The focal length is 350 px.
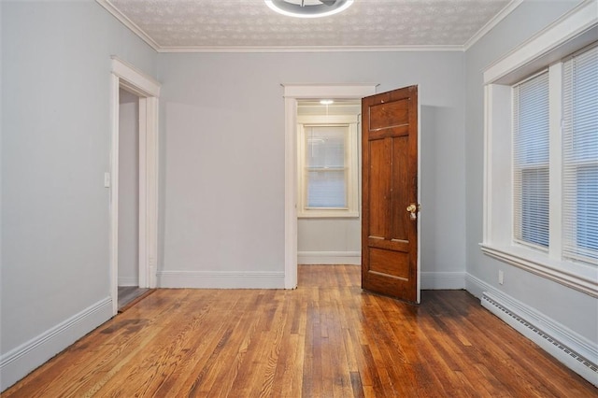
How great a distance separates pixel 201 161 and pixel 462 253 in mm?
3190

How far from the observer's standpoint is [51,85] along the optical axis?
238 cm

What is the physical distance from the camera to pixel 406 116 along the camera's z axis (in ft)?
11.5

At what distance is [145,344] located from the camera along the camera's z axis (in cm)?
255

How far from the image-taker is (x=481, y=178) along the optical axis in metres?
3.55

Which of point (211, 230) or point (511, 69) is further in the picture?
point (211, 230)

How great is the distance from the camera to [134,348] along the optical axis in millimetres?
2475

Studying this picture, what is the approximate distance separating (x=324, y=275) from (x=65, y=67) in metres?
3.57

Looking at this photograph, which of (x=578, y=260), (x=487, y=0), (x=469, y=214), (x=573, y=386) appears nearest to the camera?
(x=573, y=386)

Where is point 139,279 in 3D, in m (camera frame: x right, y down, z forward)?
(-1.84, 0.93, 3.99)

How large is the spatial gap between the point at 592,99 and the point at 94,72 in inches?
146

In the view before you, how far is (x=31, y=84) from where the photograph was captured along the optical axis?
2199 mm

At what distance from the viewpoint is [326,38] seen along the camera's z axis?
3699 millimetres

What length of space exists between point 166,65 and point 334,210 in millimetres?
3051

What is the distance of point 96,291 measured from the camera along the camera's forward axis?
2.87 m

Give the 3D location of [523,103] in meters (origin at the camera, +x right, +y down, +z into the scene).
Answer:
(2.03, -0.86, 3.12)

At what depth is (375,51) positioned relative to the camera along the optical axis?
3.95 meters

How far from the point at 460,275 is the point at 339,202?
2090 millimetres

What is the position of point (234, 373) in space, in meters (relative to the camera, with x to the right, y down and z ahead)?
(-0.40, 1.08, 2.14)

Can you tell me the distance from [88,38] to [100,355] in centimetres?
240

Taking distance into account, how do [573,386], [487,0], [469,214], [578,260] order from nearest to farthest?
[573,386] < [578,260] < [487,0] < [469,214]

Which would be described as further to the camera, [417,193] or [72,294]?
[417,193]
